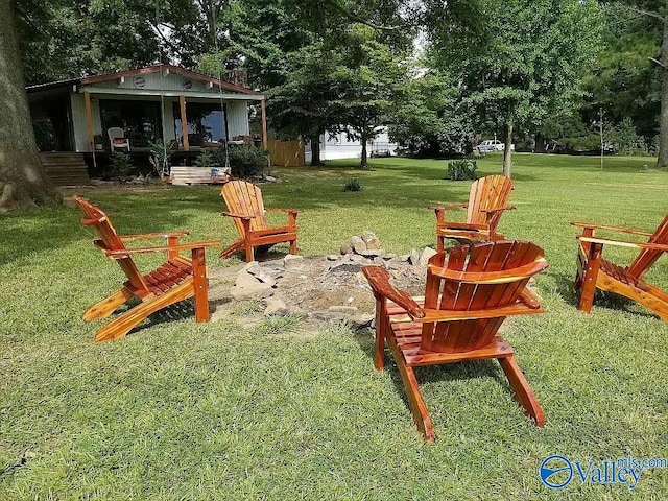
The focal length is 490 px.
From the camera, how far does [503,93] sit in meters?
14.5

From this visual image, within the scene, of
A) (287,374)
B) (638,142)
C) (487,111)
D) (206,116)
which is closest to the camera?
(287,374)

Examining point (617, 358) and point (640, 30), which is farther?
point (640, 30)

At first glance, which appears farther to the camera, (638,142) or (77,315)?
(638,142)

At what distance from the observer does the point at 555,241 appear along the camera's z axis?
21.3ft

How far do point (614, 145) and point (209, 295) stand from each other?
38076 millimetres

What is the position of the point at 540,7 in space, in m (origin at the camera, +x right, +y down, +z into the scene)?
(5.87, -6.91, 13.86)

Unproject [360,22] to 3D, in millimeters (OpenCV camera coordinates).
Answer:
(616, -5280, 11273)

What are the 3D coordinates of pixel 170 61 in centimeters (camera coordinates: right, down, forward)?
(-959, -1112, 2859)

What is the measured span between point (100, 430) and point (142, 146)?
1686 centimetres

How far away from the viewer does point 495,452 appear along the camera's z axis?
2141mm

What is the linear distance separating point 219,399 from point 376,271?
1.14 m

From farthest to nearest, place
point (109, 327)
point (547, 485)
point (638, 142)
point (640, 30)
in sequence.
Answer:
point (638, 142), point (640, 30), point (109, 327), point (547, 485)

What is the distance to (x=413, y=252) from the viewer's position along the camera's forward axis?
4816 mm

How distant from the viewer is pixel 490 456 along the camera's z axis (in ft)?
6.93

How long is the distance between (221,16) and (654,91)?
23.0 metres

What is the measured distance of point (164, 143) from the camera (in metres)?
16.2

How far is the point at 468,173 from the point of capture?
16.5 metres

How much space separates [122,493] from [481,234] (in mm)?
4350

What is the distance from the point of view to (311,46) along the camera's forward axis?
19938mm

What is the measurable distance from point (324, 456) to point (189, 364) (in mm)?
1202

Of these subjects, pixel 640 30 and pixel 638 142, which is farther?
pixel 638 142

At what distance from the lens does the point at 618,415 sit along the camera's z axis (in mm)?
2404
